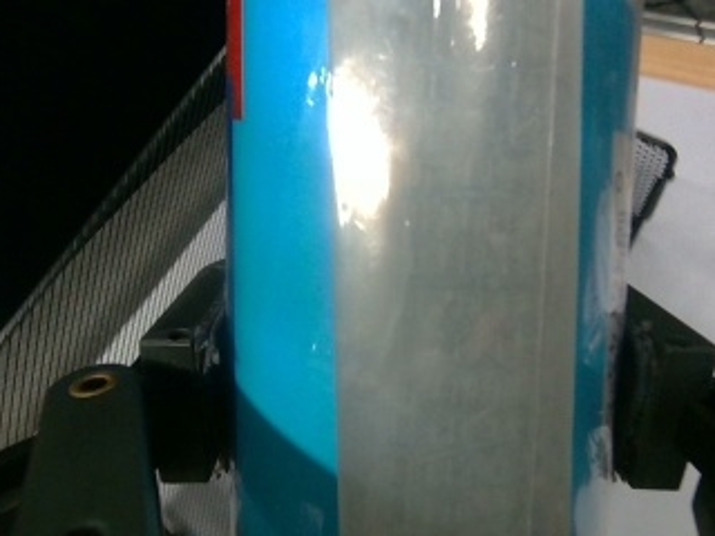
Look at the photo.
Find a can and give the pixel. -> column 416, row 255
